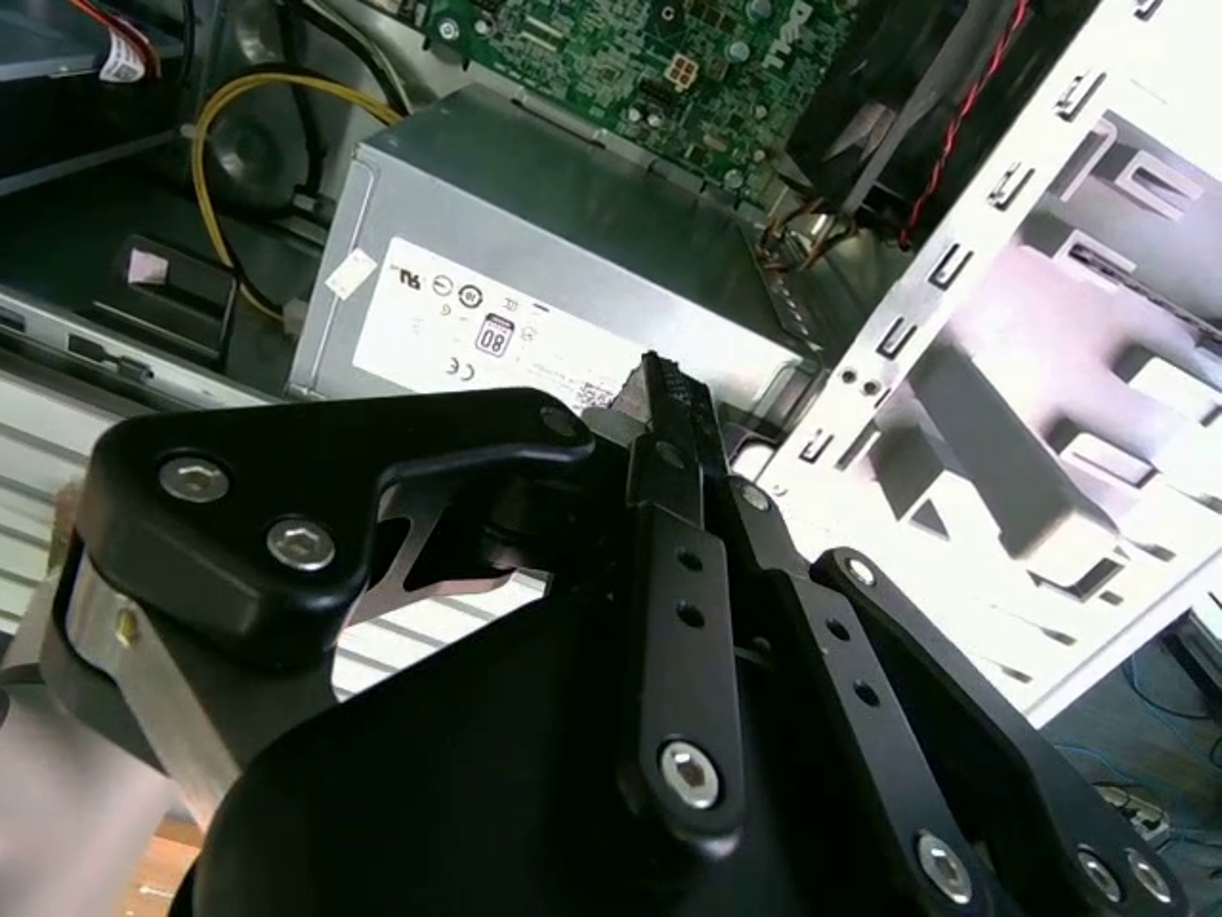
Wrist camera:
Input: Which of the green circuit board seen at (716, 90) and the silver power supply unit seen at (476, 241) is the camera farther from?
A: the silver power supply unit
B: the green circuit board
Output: B
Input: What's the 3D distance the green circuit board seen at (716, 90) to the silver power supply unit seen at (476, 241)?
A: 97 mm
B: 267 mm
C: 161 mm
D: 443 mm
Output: C
